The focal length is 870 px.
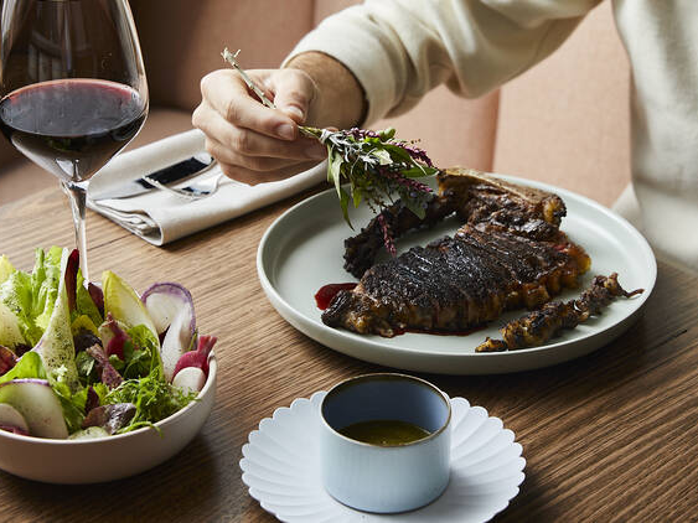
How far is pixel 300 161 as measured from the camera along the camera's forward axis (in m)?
1.31

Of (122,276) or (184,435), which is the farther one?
(122,276)

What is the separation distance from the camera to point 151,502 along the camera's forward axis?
2.62 ft

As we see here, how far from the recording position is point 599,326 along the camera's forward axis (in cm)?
106

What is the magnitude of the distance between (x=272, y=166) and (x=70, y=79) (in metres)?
0.48

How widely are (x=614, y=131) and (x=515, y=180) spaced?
3.43 feet

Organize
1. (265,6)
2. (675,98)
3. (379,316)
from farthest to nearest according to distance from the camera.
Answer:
(265,6) → (675,98) → (379,316)

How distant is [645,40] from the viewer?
1.48 m

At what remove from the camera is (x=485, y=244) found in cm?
119

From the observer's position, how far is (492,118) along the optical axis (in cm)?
267

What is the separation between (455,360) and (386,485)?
235 millimetres

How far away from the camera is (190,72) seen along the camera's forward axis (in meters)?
2.73

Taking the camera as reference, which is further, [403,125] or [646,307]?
[403,125]

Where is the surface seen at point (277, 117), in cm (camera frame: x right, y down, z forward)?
(-10, -20, 118)

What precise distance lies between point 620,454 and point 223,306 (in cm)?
53

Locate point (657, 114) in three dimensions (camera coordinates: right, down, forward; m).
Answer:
(0.54, -0.26, 1.51)

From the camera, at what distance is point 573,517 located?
0.79m

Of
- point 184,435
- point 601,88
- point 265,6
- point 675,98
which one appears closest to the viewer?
point 184,435

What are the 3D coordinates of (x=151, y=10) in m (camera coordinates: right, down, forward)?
(-0.63, -0.80, 2.76)

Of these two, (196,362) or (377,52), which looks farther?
(377,52)

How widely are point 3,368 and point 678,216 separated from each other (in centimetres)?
116

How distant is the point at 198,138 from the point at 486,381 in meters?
0.78

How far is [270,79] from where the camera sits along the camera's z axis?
4.57ft
